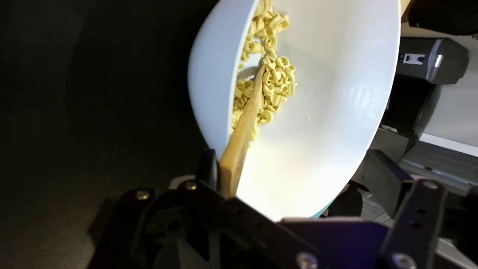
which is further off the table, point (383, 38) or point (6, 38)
point (383, 38)
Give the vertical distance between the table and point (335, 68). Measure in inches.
3.8
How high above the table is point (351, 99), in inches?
5.0
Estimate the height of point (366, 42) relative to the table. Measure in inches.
5.2
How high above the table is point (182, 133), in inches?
0.0
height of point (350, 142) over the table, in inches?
5.8
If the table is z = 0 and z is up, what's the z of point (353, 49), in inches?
4.7
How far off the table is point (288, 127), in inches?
2.5
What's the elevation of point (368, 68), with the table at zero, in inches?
5.5
